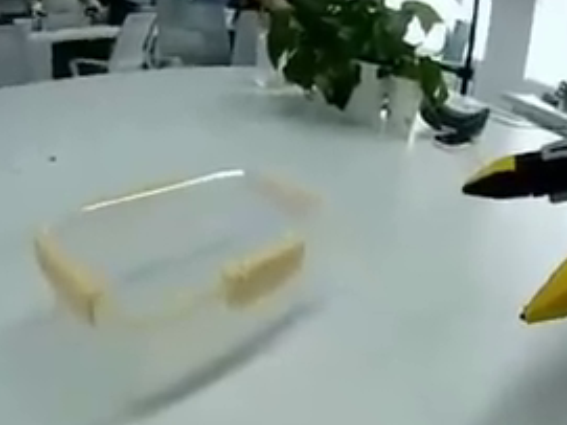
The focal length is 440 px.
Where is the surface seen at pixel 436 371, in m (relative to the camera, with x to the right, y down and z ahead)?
(0.107, 0.104, 0.275)

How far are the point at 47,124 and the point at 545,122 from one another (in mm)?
4172

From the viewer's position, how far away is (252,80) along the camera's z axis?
45.94 inches

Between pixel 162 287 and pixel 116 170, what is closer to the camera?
pixel 162 287

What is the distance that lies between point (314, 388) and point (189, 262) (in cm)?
15.0

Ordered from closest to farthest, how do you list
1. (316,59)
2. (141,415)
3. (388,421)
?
(141,415) → (388,421) → (316,59)

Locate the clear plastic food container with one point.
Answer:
(170,260)

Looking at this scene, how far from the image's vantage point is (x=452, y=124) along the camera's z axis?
0.94 meters

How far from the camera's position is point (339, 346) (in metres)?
0.28

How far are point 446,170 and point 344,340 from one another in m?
0.49

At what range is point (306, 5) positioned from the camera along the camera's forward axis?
2.519ft

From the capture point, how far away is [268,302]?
0.31 metres

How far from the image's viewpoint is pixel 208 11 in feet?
9.38

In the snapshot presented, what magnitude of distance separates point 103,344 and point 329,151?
19.39 inches

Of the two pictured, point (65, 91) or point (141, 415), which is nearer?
point (141, 415)

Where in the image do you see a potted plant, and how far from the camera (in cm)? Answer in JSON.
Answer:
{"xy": [354, 47], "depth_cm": 76.0}

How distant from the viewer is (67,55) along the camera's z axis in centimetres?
265.0

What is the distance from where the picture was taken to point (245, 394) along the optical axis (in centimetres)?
23.4

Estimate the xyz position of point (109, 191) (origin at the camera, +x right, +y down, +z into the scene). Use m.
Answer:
(-0.180, -0.024, 0.439)
